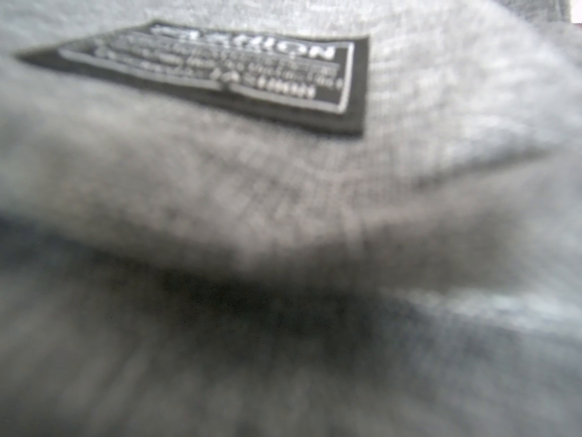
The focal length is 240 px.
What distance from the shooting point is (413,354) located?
7.3cm

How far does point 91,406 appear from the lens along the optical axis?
5.9 cm

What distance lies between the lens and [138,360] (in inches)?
2.59

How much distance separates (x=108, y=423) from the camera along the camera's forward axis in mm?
58

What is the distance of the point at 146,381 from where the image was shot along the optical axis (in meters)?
0.063

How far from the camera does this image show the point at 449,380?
0.227 ft

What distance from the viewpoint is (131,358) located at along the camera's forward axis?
0.216ft

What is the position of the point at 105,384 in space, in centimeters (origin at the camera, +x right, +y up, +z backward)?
(-4.7, -4.0, -6.2)

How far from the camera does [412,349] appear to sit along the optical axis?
2.93 inches

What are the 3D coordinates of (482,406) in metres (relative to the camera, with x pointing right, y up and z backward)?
(0.049, -0.045, -0.064)

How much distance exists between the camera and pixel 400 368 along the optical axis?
0.234 feet
